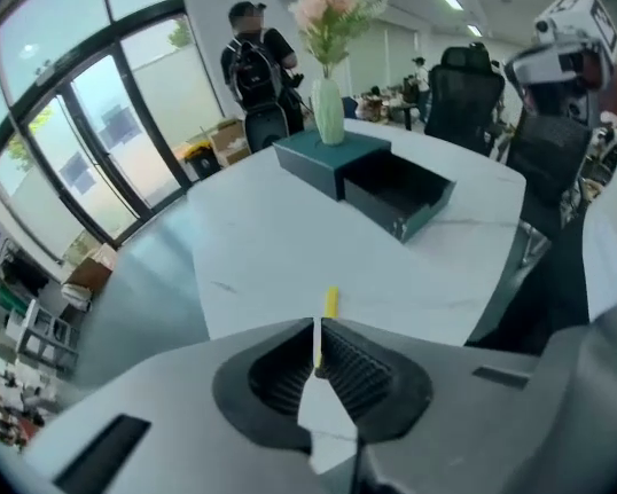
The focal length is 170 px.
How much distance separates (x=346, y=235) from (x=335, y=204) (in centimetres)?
7.6

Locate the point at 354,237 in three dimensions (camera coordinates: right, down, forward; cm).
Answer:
(6.7, -1.3, 24.6)

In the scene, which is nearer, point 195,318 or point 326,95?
point 326,95

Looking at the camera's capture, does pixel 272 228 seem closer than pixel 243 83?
Yes

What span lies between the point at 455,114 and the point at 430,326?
4.682 ft

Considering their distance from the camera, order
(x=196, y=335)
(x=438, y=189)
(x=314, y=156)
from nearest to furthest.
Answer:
1. (x=438, y=189)
2. (x=314, y=156)
3. (x=196, y=335)

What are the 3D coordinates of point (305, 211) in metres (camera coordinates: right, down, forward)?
(-0.005, -0.064, 0.306)

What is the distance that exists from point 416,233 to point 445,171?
0.712 feet

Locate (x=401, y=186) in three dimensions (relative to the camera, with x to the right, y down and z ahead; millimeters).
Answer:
(175, -113, 287)

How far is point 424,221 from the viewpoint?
22.1cm

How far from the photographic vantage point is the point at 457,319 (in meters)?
0.145

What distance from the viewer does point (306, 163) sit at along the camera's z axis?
308mm

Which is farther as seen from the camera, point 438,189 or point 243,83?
point 243,83

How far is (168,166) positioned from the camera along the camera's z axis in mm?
1999

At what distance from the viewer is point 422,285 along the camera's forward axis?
7.04 inches

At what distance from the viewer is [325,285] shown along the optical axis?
21.1cm

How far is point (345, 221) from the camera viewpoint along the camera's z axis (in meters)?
0.269

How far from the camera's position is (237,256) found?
0.275 meters

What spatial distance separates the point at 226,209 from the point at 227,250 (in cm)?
13.5

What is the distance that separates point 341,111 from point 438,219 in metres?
0.260

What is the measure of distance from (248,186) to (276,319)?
1.135 feet

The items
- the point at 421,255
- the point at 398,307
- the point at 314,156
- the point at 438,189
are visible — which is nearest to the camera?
the point at 398,307

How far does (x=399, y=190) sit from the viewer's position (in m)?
0.281
